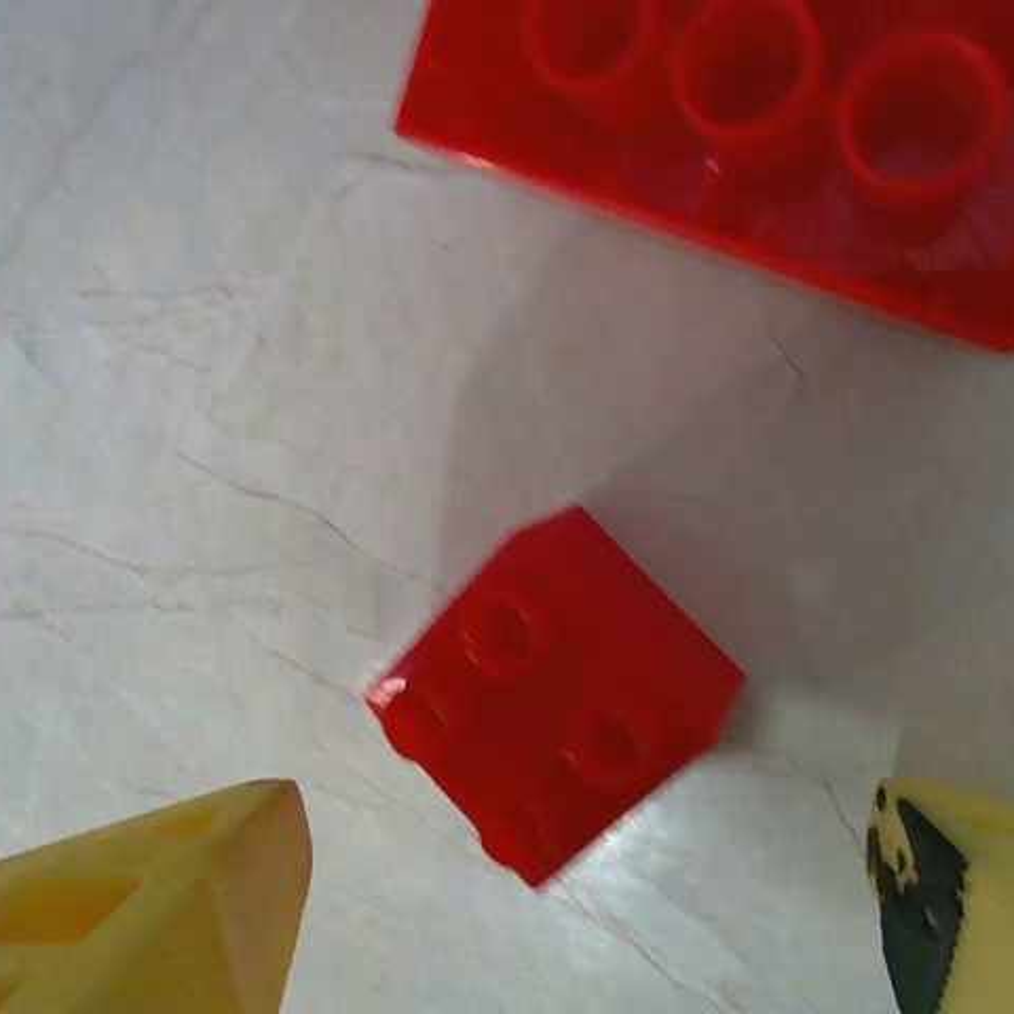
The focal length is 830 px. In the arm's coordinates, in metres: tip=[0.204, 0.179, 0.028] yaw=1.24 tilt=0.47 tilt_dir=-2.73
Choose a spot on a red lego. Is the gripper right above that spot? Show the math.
Red lego: at (562, 687)
Where the gripper would land: (586, 822)
Gap right in the image ≈ -0.002 m
Gap up in the image ≈ 0.015 m
Image right, in the arm's axes = (cos(yaw), sin(yaw)) = (cos(1.24), sin(1.24)) = (0.325, 0.946)
Image up, in the arm's axes = (-sin(yaw), cos(yaw)) = (-0.946, 0.325)
Move = gap right · image right + gap up · image up = -0.002 · (0.325, 0.946) + 0.015 · (-0.946, 0.325) = (-0.015, 0.003) m
Target = tip + move = (0.204, 0.179) + (-0.015, 0.003) = (0.189, 0.182) m
Distance to move = √((-0.015)² + 0.003²) = 0.015 m
Lined up (within 0.02 m)? 0.015 < 0.02, so yes
